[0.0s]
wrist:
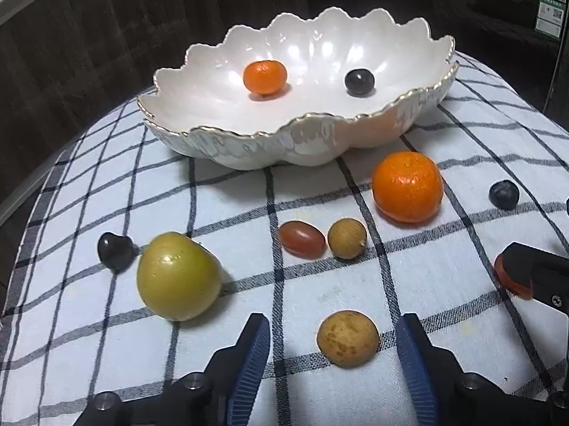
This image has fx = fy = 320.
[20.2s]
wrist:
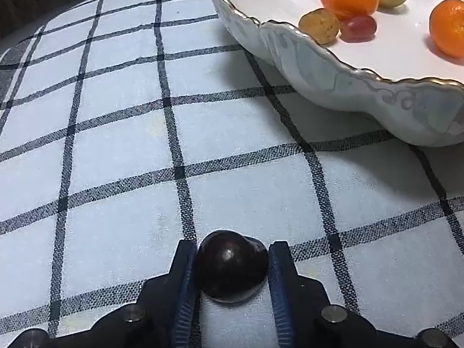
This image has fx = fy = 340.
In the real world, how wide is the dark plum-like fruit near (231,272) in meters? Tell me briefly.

My estimate is 0.026 metres.

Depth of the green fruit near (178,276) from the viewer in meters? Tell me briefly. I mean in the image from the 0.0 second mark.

Depth: 0.142 metres.

